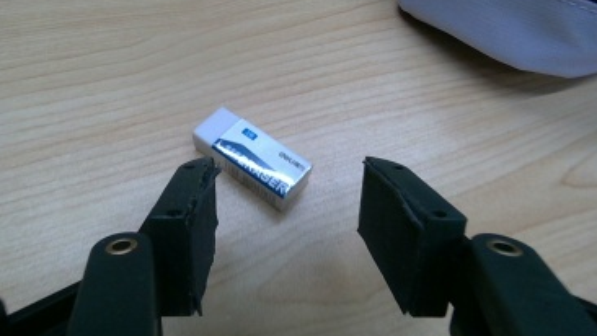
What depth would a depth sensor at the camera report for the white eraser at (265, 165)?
124mm.
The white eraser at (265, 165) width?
19mm.
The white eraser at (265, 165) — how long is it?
44mm.
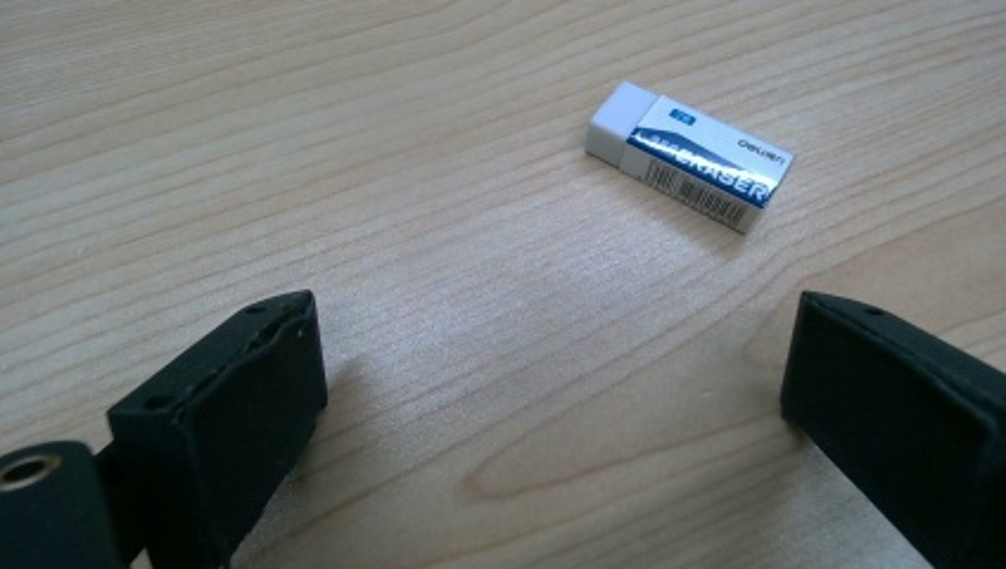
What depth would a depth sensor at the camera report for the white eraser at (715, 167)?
111mm.
